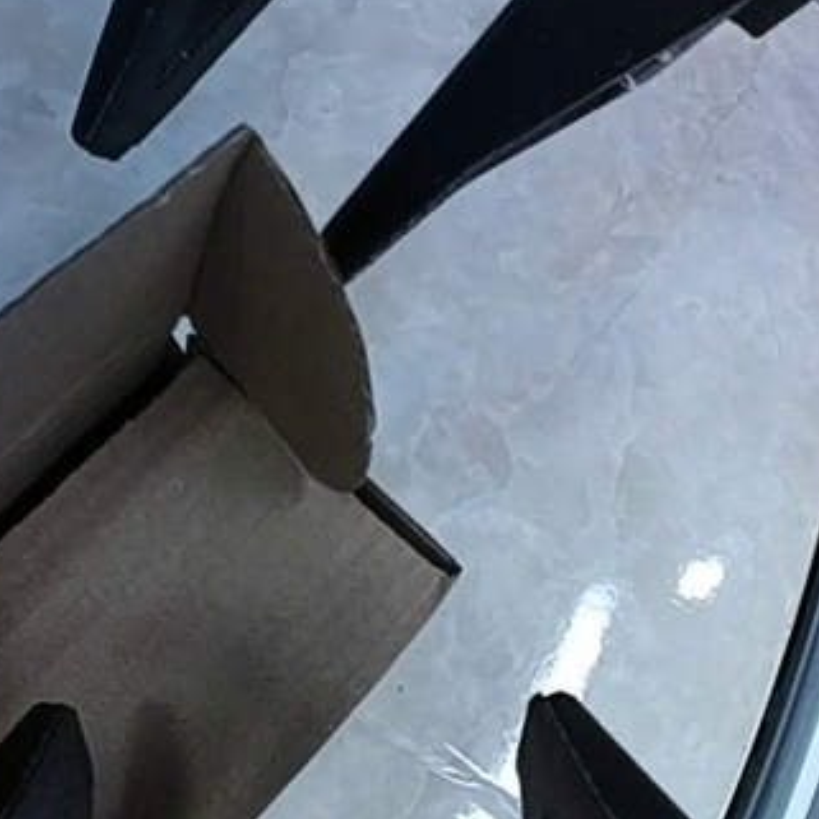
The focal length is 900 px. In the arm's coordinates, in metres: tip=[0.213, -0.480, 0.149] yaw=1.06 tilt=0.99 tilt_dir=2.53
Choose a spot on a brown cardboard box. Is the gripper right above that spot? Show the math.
Brown cardboard box: at (121, 524)
Where the gripper would land: (262, 749)
Gap right in the image: about -0.023 m
Gap up in the image: about 0.035 m
Image right, in the arm's axes = (cos(yaw), sin(yaw)) = (cos(1.06), sin(1.06)) = (0.489, 0.872)
Image up, in the arm's axes = (-sin(yaw), cos(yaw)) = (-0.872, 0.489)
Move = gap right * image right + gap up * image up = -0.023 * (0.489, 0.872) + 0.035 * (-0.872, 0.489) = (-0.042, -0.003) m
Goal = tip + move = (0.213, -0.480) + (-0.042, -0.003) = (0.171, -0.483) m
Length of the move = sqrt((-0.042)^2 + (-0.003)^2) = 0.042 m
Lined up (within 0.02 m)? 0.042 >= 0.02, so no
